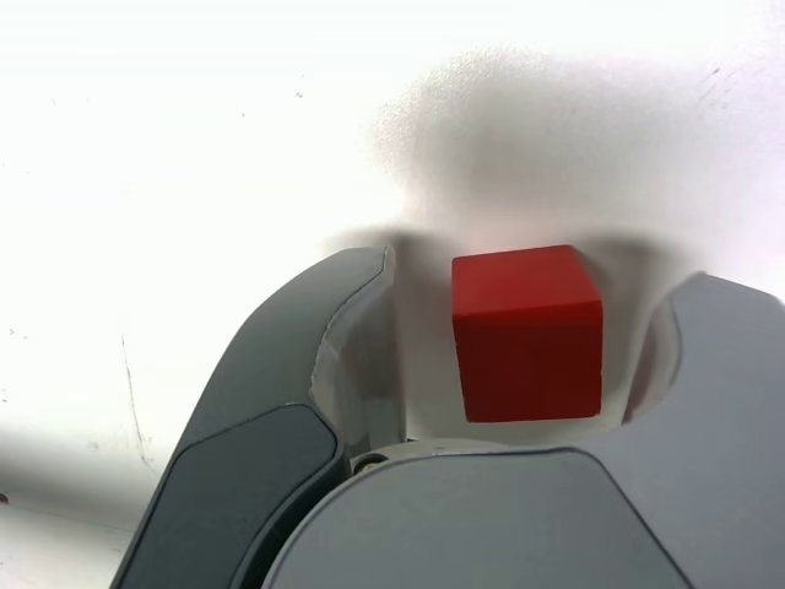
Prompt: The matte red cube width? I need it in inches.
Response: 1.5in

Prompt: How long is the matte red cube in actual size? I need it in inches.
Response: 2.1in

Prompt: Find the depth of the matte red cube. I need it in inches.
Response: 4.8in

